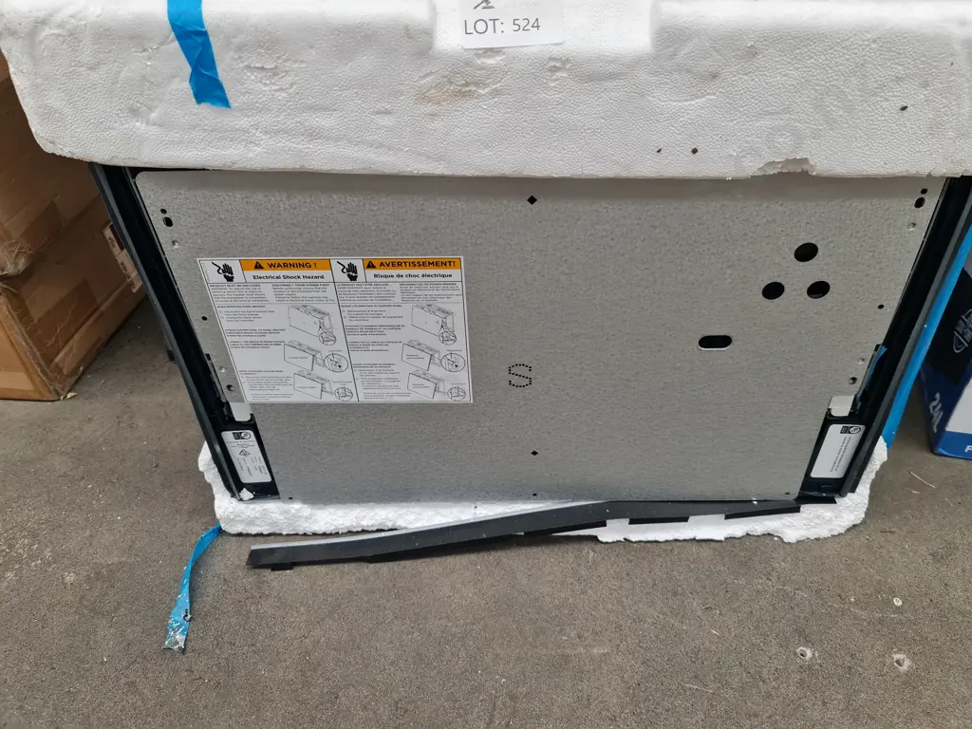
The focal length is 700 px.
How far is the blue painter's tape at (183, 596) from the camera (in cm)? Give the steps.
Opposite edges: (210, 527), (172, 650)
Physical size ≈ 12.0 cm
Size in pixels = √((210 − 172)² + (650 − 527)²) = 129 px
Depth = focal length × physical size / size in pixels = 700 × 12.0 / 129 = 65.1 cm
